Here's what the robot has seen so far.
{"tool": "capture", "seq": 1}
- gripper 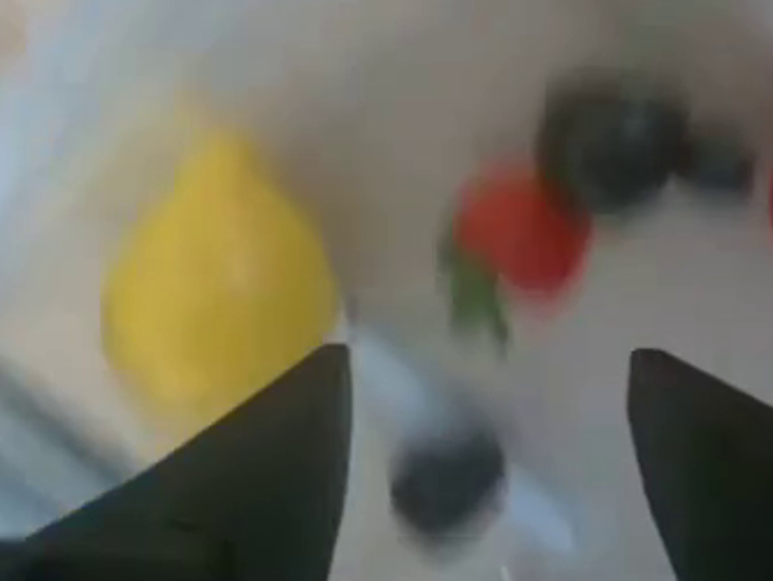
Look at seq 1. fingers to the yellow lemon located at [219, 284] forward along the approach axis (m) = 0.029
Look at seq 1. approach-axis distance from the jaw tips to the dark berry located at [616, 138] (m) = 0.037
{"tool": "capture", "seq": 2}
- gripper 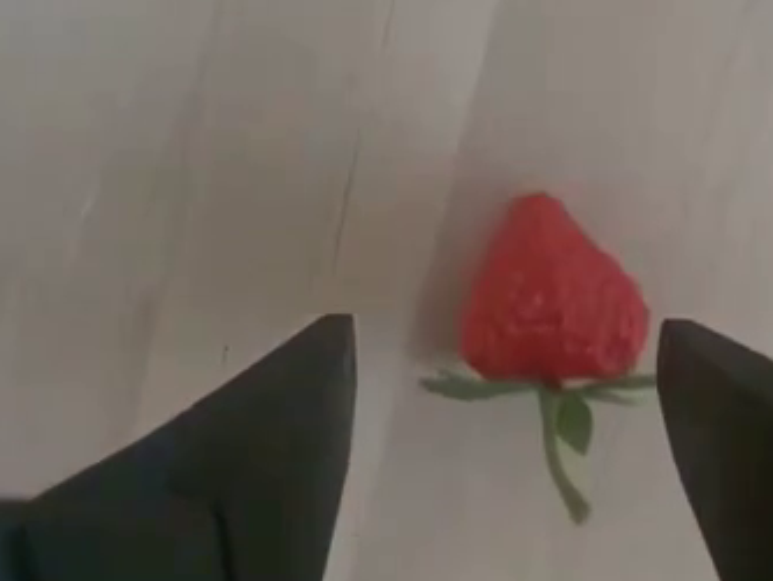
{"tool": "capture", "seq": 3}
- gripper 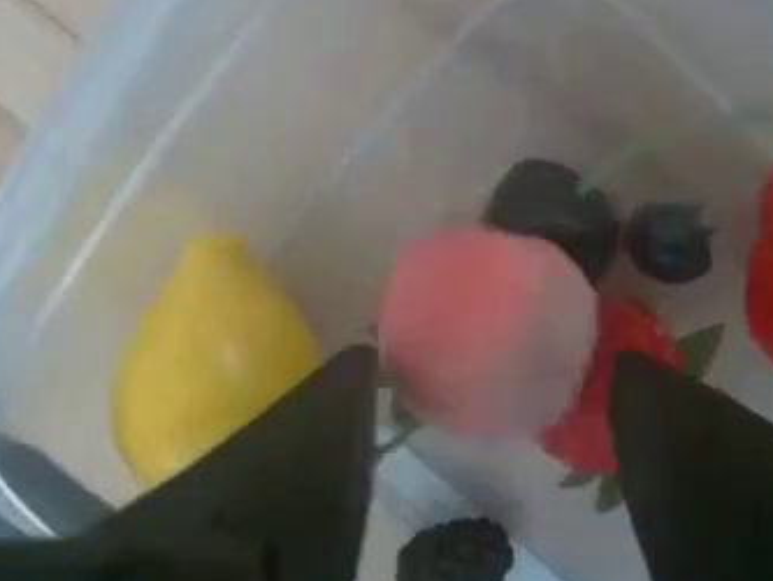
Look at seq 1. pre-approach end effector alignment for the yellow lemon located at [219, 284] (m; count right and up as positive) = -0.049, +0.002
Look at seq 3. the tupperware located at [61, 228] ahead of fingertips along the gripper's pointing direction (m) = 0.076
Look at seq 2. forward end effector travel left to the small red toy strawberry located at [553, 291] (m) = 0.026
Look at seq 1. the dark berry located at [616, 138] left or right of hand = right
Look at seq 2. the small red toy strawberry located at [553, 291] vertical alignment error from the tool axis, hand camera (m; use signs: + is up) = +0.002
